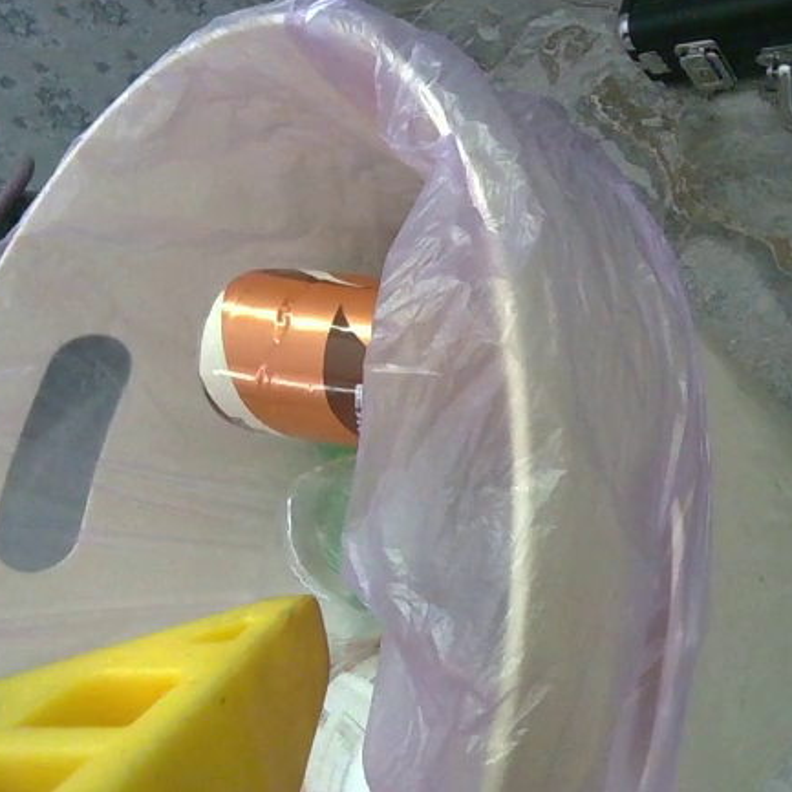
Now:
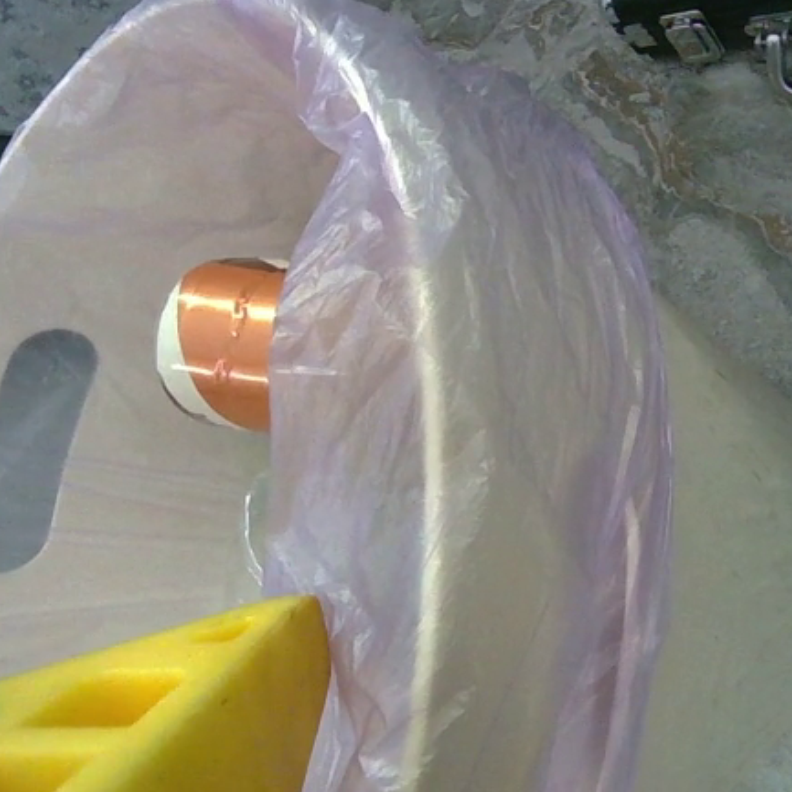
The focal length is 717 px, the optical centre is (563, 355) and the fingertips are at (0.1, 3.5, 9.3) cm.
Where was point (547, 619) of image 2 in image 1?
[615, 607]
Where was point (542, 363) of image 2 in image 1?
[605, 369]
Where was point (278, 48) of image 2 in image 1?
[345, 71]
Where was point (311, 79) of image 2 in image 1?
[391, 102]
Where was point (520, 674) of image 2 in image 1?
[591, 659]
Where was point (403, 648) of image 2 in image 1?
[494, 633]
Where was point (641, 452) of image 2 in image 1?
[685, 457]
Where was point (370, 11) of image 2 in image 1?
[440, 39]
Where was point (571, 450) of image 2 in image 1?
[632, 451]
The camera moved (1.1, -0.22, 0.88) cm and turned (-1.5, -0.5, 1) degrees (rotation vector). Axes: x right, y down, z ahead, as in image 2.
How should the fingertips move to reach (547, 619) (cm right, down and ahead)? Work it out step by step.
In image 1: (615, 607)
Lens distortion: small
Corrected for the turn = (615, 607) rotated by (1.5, 0.5, -1) degrees = (625, 585)
Parallax in x = 625 - 547 = 78 px
Pixels from centre = 625 - 563 = 62 px
Depth = (focal length * move right - pixels from centre * move ahead) / parallax = (717 * 1.1 - 62 * 0.88) / 78 = (788.7 - 54.56) / 78 = 734.14 / 78 = 9.4 cm
Right of the camera = (x - centre x) * depth / focal length = (547 - 563) * 9.4 / 717 = -0.2 cm
Down from the camera = (y - centre y) * depth / focal length = (619 - 355) * 9.4 / 717 = 3.5 cm
From the fingertips = (right, down, depth) - fingertips = (-0.2, 3.5, 9.4) - (0.1, 3.5, 9.3) = (-0.3, 0.0, 0.1) cm
Between the fingers? yes
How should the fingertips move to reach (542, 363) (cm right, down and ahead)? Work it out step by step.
In image 1: (605, 369)
Lens distortion: small
Corrected for the turn = (605, 369) rotated by (1.5, 0.5, -1) degrees = (611, 349)
Parallax in x = 611 - 542 = 69 px
Pixels from centre = 611 - 563 = 48 px
Depth = (focal length * move right - pixels from centre * move ahead) / parallax = (717 * 1.1 - 48 * 0.88) / 69 = (788.7 - 42.24) / 69 = 746.46 / 69 = 10.8 cm
Right of the camera = (x - centre x) * depth / focal length = (542 - 563) * 10.8 / 717 = -0.3 cm
Down from the camera = (y - centre y) * depth / focal length = (363 - 355) * 10.8 / 717 = 0.1 cm
From the fingertips = (right, down, depth) - fingertips = (-0.3, 0.1, 10.8) - (0.1, 3.5, 9.3) = (-0.4, -3.4, 1.5) cm
Between the fingers? no
